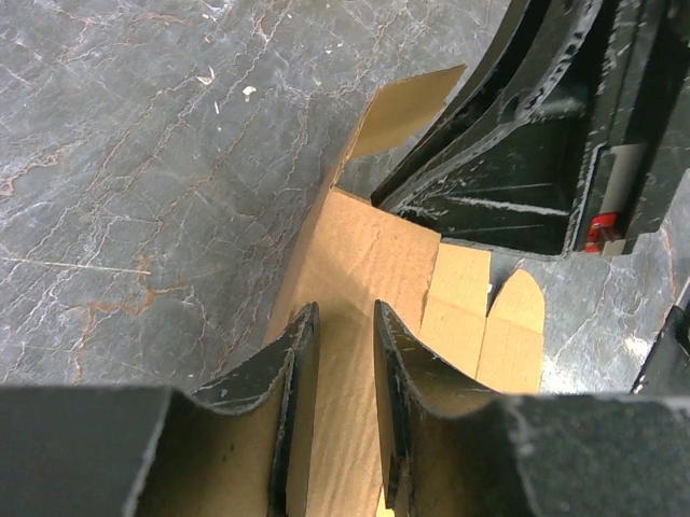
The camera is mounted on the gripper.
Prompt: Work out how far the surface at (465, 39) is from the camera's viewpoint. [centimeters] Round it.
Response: 33

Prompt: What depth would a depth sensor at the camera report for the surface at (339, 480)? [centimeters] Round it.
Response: 14

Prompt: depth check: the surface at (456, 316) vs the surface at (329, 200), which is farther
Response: surface at (456, 316)

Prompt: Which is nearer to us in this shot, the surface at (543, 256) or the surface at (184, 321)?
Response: surface at (543, 256)

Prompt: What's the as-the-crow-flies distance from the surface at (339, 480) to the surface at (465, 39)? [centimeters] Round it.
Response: 32

